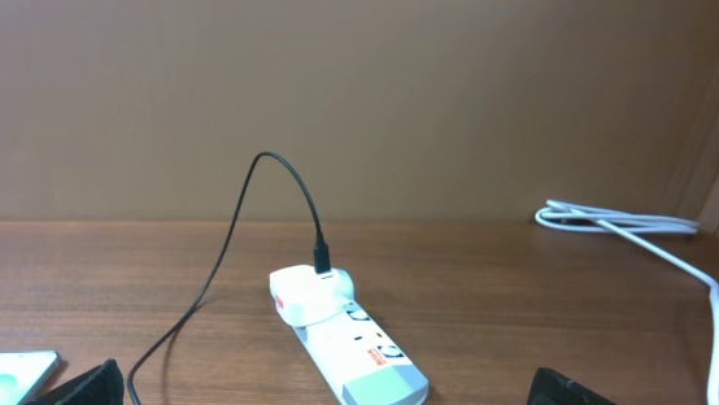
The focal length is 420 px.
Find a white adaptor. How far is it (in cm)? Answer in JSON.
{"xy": [377, 382], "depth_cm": 31.5}
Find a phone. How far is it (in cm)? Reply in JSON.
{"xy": [5, 378], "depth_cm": 34.4}
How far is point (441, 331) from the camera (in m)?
0.409
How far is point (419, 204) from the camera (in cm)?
64.3
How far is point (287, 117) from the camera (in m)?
0.588
